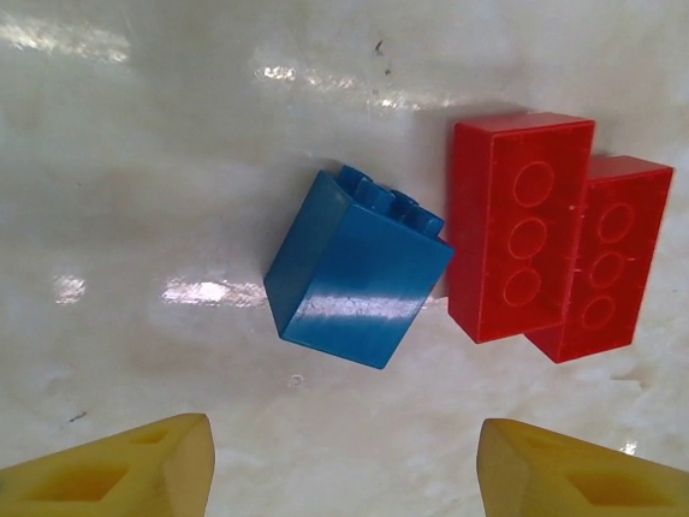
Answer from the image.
The distance from the camera to the blue brick at (356, 269) is 11.4 cm.
The Euclidean distance from the blue brick at (356, 269) to the spot at (260, 113) measures 4.9 cm.
The spot at (260, 113) sits 12.4 cm from the camera.
Judging by eye, the spot at (352, 293) is 11.6 cm from the camera.
The 3D distance between the spot at (511, 156) and the spot at (494, 173) comes to 0.6 cm.
From the lens, the spot at (272, 257) is about 14.1 cm away.
